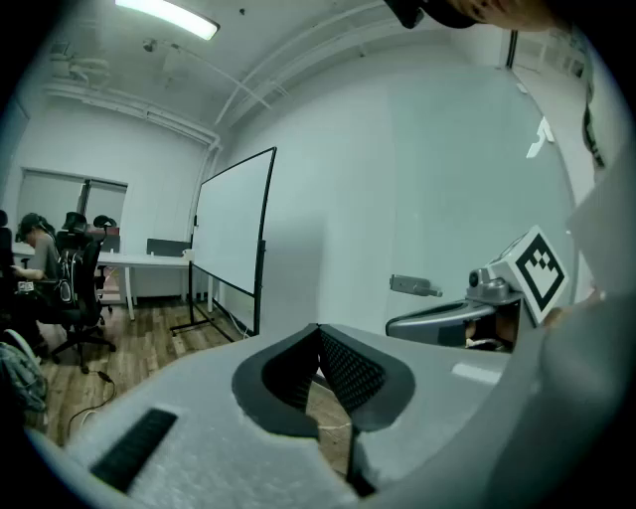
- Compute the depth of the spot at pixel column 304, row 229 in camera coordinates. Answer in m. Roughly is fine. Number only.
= 1.2
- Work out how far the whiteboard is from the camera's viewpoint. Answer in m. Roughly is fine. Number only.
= 0.9
